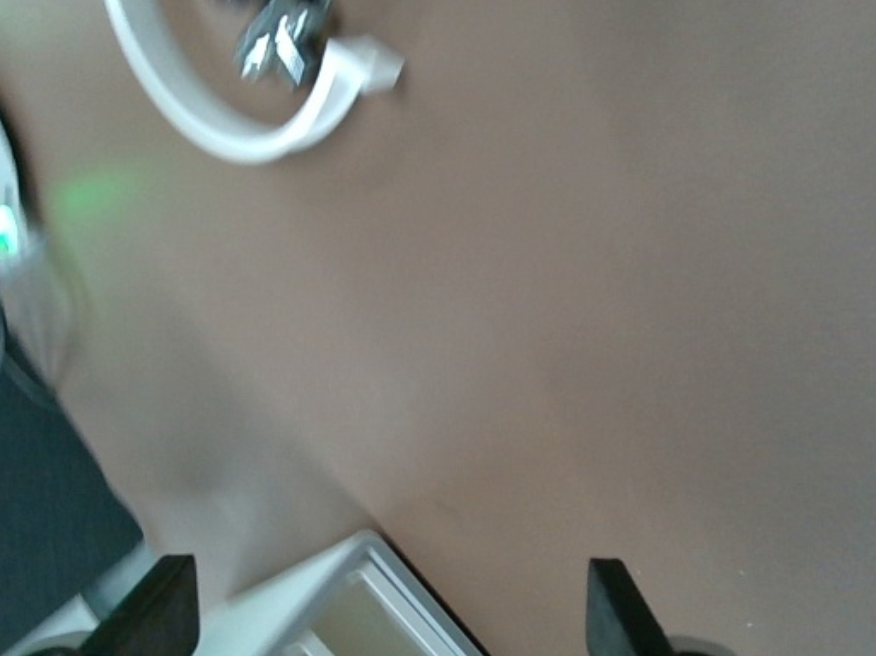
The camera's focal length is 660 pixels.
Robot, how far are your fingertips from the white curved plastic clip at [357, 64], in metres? 0.218 metres.
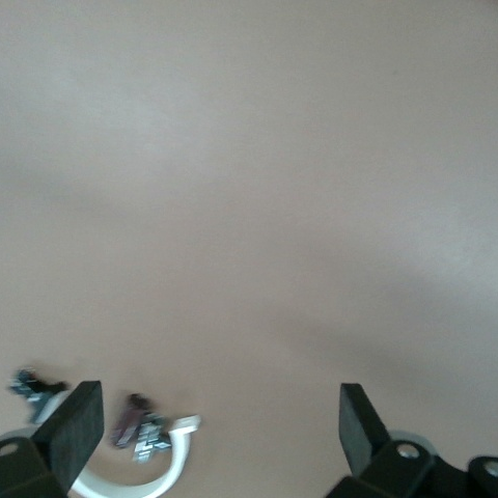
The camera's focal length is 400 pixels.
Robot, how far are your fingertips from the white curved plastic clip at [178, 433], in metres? 0.353 metres.
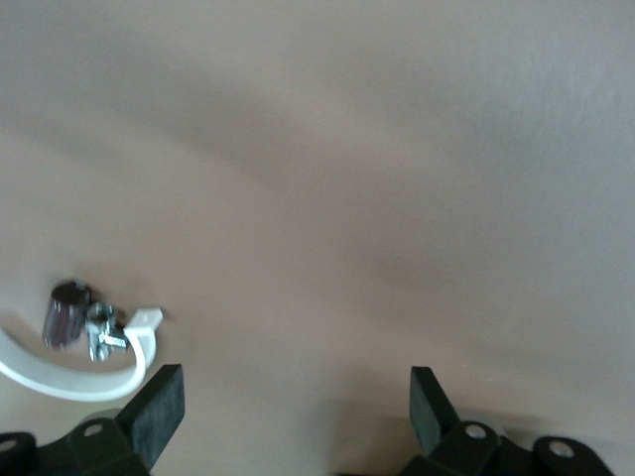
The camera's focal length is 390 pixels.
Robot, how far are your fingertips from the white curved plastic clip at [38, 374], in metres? 0.362 metres.
